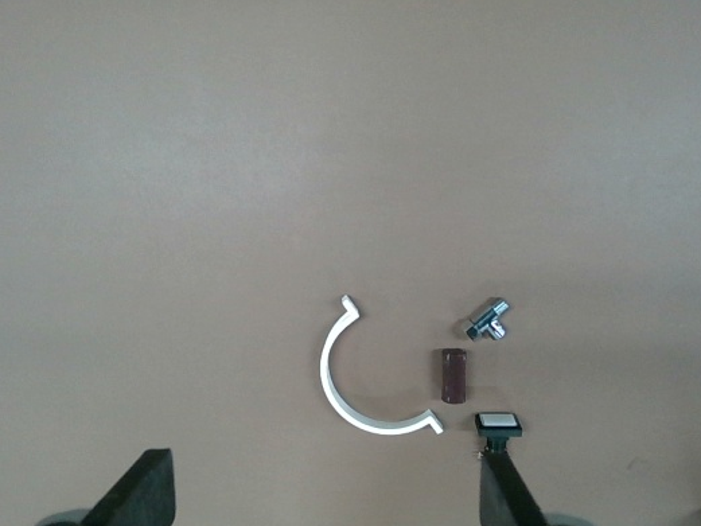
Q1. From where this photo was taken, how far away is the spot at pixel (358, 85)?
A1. 23.7 inches

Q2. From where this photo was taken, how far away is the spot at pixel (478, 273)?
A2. 24.2 inches

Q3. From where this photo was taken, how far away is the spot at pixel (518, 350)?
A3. 24.5 inches

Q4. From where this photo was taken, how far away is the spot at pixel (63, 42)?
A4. 24.3 inches

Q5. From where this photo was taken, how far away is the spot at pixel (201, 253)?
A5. 25.0 inches

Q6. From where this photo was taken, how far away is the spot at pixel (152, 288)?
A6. 25.3 inches

